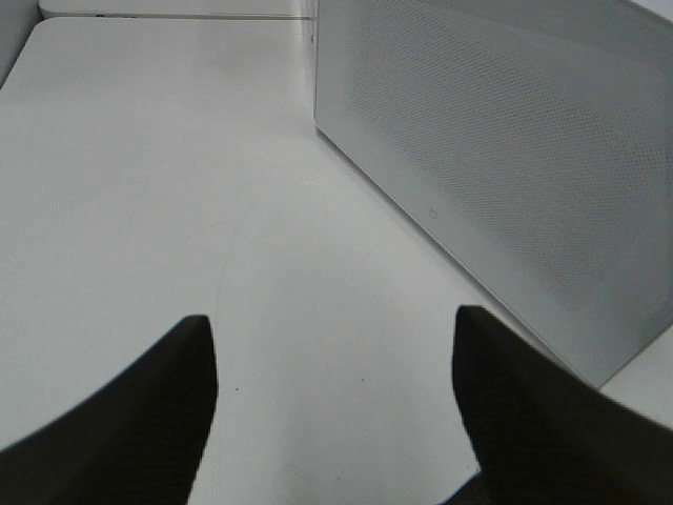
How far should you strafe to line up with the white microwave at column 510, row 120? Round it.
10 cm right

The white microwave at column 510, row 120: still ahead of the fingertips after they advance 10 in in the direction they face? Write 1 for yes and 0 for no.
0

